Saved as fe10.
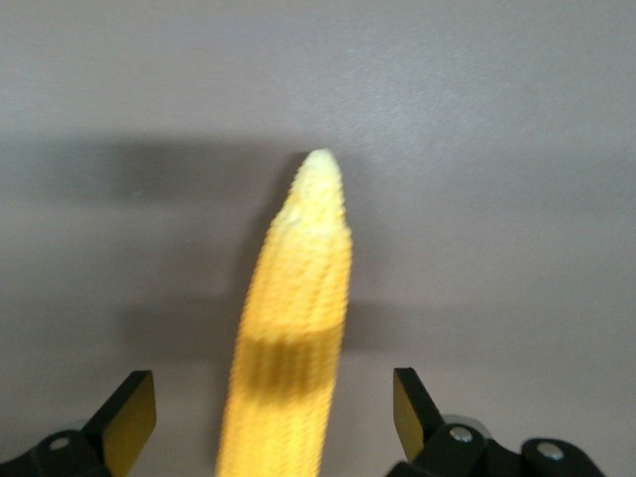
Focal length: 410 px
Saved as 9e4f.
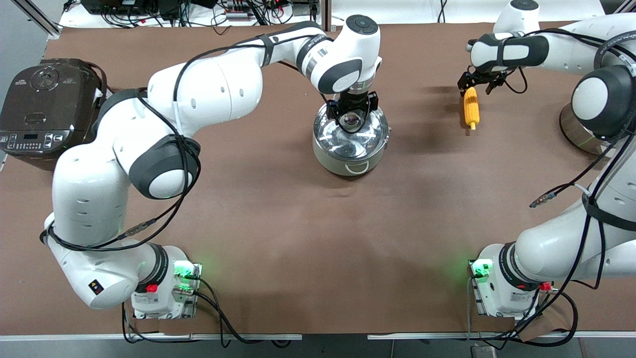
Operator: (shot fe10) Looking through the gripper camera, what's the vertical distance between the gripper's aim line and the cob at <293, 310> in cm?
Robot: 2.7 centimetres up relative to the gripper axis.
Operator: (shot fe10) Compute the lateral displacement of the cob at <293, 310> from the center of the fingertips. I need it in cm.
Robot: Maybe 0.8 centimetres right.
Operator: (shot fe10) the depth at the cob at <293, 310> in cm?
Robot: 16.1 centimetres, roughly.
